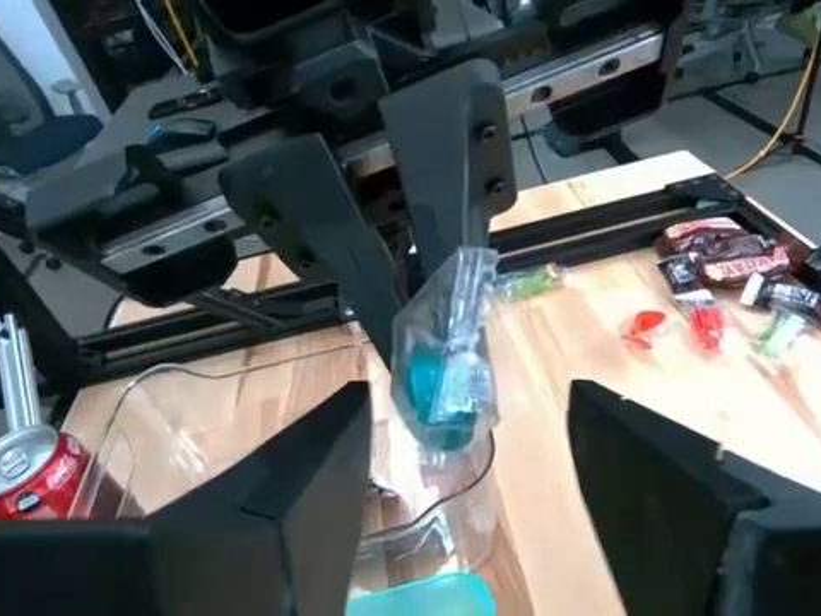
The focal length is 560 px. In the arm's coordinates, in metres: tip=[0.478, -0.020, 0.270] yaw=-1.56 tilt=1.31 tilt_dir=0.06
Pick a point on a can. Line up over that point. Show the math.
Can: at (23, 479)
Spot straight below the gripper: (480, 402)
Offset right in the image: about -0.290 m
Offset up in the image: about 0.132 m (measured parallel to the ground, though from here the point appears below the landing spot)
Image right, in the arm's axes = (cos(yaw), sin(yaw)) = (cos(-1.56), sin(-1.56)) = (0.011, -1.000)
Image up, in the arm's axes = (-sin(yaw), cos(yaw)) = (1.000, 0.011)
Move = offset right * image right + offset up * image up = -0.290 * (0.011, -1.000) + 0.132 * (1.000, 0.011) = (0.129, 0.291) m
New position = tip + move = (0.478, -0.020) + (0.129, 0.291) = (0.607, 0.271) m
Length of the move = sqrt(0.129^2 + 0.291^2) = 0.318 m
Lined up to begin with (within 0.02 m)? 0.318 >= 0.02, so no
